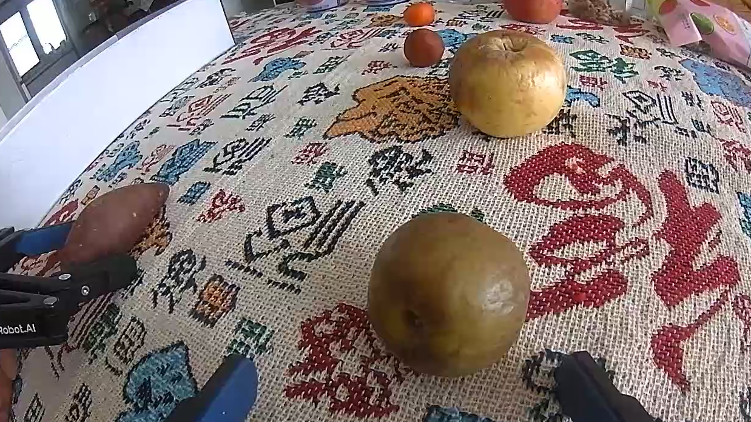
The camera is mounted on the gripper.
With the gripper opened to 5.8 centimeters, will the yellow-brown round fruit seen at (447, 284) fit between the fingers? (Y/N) Y.
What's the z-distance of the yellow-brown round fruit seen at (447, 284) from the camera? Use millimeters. Estimated at 94 millimeters.
